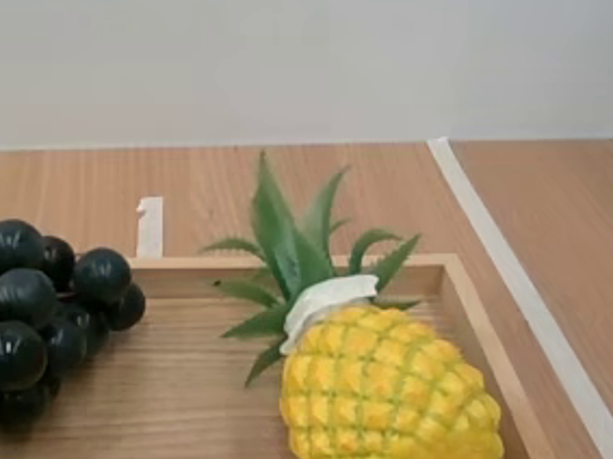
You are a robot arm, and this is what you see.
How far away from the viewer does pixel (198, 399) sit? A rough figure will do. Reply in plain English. The camera's distance to pixel (198, 399) comes out to 297 mm.
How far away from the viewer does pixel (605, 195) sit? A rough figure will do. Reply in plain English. The camera's distance to pixel (605, 195) comes out to 466 mm.
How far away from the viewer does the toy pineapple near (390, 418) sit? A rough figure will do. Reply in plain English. The camera's distance to the toy pineapple near (390, 418) comes out to 225 mm.
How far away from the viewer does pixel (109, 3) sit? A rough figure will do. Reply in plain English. The camera's distance to pixel (109, 3) comes out to 438 mm.
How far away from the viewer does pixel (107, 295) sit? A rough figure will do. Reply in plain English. The camera's distance to pixel (107, 295) comes out to 289 mm.
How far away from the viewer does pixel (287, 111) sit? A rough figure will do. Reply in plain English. The camera's distance to pixel (287, 111) comes out to 486 mm.
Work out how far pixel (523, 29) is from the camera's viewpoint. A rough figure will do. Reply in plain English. In this image, the depth of pixel (523, 29) is roughly 485 mm.
